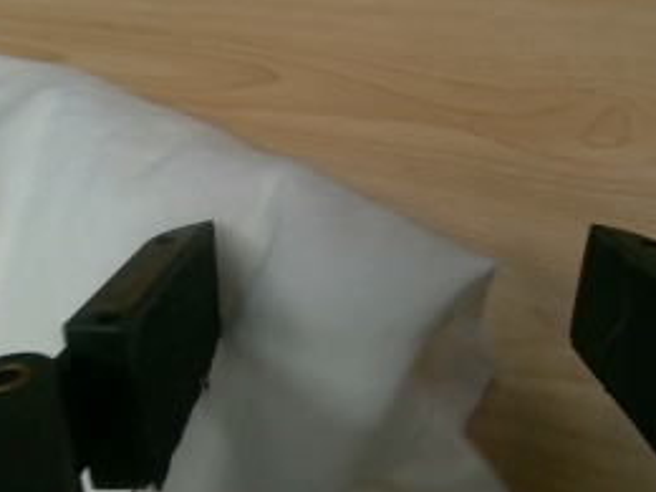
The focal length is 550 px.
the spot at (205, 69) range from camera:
196 millimetres
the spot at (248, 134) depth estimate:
177 millimetres
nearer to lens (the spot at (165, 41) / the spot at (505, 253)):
the spot at (505, 253)
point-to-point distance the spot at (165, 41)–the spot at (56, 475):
188 millimetres
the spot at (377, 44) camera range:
181 millimetres
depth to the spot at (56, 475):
53 millimetres
